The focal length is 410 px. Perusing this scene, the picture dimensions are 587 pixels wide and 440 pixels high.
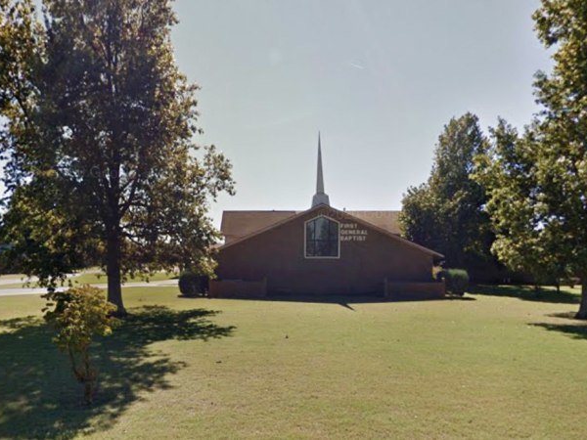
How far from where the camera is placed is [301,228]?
27.6 meters

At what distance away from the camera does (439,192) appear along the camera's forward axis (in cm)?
3971

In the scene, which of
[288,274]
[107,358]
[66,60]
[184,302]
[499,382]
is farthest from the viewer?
[288,274]

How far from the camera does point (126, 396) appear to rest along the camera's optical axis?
686 centimetres

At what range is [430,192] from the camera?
39.5m

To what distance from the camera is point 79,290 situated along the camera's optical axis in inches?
265

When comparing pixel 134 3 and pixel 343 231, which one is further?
pixel 343 231

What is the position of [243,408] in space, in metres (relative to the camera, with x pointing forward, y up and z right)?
(6.12, -2.76, -0.73)

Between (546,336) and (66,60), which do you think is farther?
(66,60)

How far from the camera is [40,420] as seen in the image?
19.0 feet

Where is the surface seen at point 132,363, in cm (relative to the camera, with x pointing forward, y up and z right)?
(922, -312, -349)

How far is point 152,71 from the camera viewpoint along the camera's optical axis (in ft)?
54.1

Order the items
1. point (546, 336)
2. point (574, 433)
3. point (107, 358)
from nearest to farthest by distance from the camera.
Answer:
point (574, 433) → point (107, 358) → point (546, 336)

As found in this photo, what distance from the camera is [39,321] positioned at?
15.7 meters

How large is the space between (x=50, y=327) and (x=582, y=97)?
819 inches

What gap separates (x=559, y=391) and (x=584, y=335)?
7148 mm

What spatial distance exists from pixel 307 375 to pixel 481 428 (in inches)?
131

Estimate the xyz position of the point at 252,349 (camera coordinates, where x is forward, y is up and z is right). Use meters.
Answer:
(10.20, -3.18, -0.98)

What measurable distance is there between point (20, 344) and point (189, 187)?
8970mm

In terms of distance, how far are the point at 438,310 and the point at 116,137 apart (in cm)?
1535

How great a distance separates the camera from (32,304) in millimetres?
21293

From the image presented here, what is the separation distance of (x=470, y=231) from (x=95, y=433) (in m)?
36.1

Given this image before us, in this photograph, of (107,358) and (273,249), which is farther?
(273,249)
